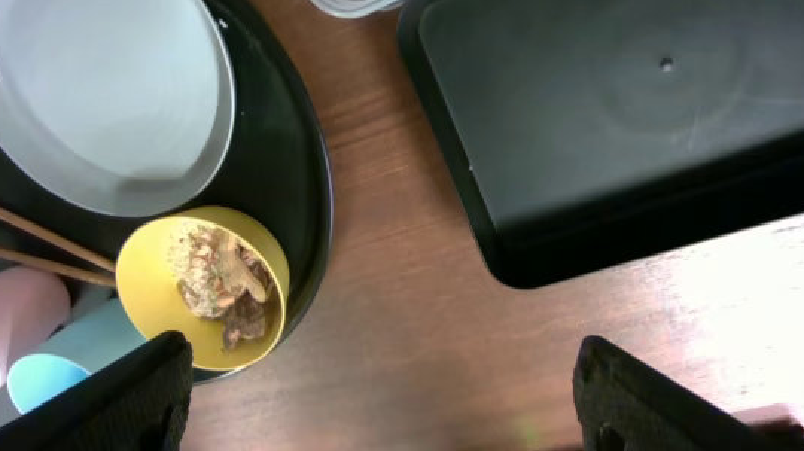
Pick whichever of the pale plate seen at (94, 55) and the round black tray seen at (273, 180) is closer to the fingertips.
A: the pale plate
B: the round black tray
B

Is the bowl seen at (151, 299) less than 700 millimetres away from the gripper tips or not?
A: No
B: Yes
B

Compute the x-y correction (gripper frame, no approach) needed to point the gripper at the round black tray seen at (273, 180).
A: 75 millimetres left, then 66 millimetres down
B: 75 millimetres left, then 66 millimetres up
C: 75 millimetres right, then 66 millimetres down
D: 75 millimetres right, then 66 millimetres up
A

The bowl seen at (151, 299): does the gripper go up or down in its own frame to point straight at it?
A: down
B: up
A

